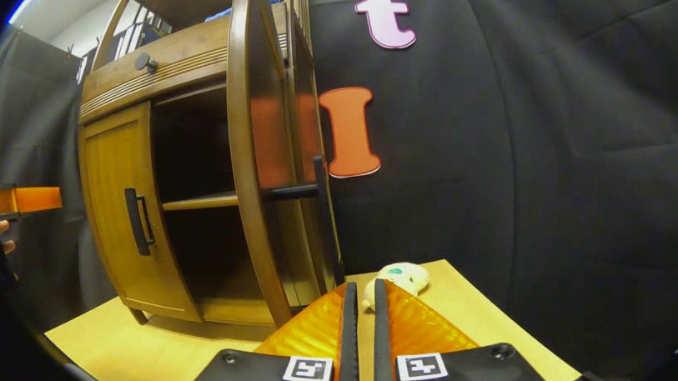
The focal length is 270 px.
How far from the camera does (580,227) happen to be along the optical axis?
1.732 feet

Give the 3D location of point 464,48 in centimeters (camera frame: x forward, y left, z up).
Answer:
(80.8, -47.6, 61.4)

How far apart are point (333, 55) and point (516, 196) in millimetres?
884

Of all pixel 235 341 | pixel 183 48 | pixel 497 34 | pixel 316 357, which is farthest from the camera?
pixel 497 34

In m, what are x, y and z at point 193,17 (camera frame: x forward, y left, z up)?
(0.744, 0.615, 0.765)

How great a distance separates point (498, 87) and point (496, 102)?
0.240 ft

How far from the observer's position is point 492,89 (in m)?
0.81

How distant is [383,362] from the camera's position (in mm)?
70

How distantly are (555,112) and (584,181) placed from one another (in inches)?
10.15

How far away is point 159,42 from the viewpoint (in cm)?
39.3

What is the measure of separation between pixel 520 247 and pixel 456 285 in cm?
37.0

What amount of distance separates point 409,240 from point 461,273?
26.4cm

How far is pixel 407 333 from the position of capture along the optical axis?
8.8cm

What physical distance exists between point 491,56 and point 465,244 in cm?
84.1

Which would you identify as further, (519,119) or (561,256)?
(519,119)

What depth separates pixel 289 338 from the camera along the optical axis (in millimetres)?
90

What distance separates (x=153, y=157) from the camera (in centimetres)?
43.8

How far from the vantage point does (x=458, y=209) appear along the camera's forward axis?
0.88m

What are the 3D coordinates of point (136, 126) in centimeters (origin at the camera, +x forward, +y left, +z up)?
(41.5, 41.9, 13.5)

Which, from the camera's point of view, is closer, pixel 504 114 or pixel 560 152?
pixel 560 152

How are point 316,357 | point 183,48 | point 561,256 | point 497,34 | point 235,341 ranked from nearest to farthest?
point 316,357 < point 183,48 < point 235,341 < point 561,256 < point 497,34

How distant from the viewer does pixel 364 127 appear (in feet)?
2.88
